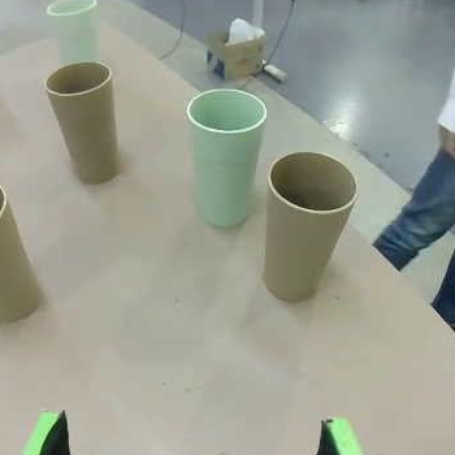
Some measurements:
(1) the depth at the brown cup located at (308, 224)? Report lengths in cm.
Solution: 40.3 centimetres
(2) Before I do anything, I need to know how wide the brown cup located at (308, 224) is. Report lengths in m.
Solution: 0.075 metres
